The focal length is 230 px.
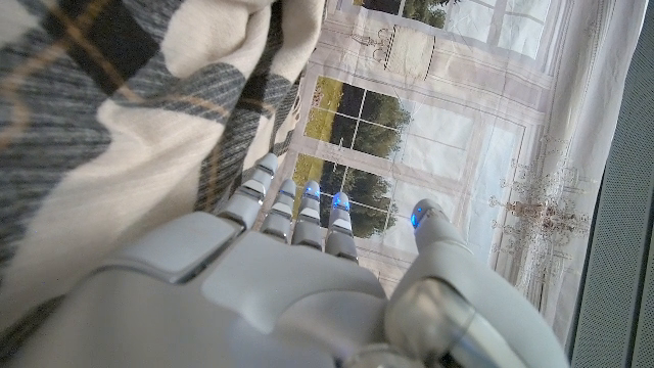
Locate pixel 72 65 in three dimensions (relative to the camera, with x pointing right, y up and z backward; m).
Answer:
(-0.107, 0.048, -0.094)

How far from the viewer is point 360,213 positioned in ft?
1.878

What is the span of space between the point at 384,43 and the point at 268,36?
46.6 centimetres

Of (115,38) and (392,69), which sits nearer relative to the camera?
(115,38)

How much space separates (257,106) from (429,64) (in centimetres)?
55.3

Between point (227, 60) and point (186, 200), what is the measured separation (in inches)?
3.71

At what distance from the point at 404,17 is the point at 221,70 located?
60.9 centimetres

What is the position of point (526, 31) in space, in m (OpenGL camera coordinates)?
(0.511, 0.389, -0.596)

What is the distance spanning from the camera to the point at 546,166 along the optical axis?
0.589m

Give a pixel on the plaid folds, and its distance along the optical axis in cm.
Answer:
(112, 112), 11.6 cm

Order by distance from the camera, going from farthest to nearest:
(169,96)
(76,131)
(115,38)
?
1. (169,96)
2. (115,38)
3. (76,131)

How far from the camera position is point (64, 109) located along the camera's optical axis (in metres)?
0.092

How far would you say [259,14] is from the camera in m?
0.196

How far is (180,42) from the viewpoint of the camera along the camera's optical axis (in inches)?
5.77

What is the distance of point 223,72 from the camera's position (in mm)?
155

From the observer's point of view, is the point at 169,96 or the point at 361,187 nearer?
the point at 169,96

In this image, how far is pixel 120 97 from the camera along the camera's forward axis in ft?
0.393

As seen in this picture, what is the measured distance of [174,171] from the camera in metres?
0.122
